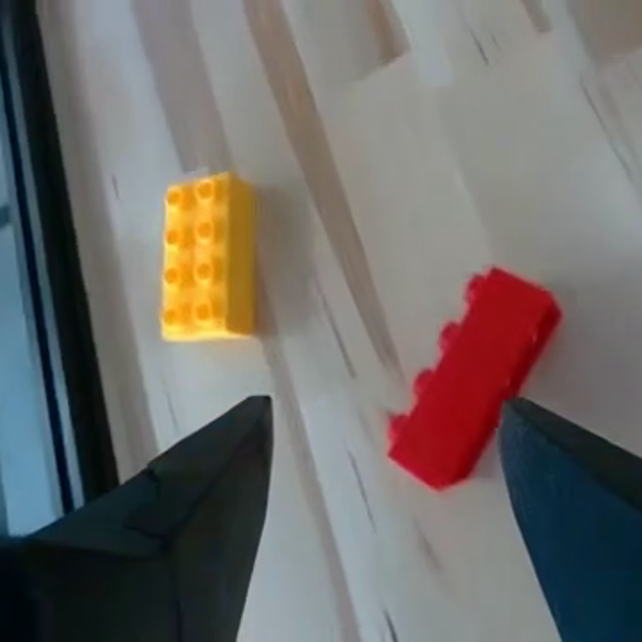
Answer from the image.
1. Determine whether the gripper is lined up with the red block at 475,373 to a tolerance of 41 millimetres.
Yes.
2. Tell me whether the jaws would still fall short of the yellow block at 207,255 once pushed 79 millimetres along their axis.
Yes.
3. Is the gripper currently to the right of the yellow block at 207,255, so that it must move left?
Yes.
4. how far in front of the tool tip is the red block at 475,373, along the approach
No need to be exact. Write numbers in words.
Fifty millimetres.
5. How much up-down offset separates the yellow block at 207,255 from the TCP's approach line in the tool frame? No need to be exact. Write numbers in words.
Up five millimetres.
